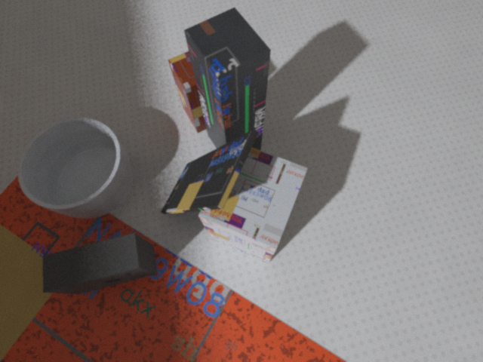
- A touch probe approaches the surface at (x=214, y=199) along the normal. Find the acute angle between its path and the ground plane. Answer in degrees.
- 32°
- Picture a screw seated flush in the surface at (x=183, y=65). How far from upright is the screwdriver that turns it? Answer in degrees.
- 0°
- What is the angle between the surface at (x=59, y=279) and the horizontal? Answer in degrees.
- 0°
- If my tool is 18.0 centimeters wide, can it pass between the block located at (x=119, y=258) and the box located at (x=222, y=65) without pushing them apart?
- no
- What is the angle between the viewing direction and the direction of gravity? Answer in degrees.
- 22°
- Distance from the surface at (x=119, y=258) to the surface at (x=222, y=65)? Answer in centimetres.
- 17.4 centimeters
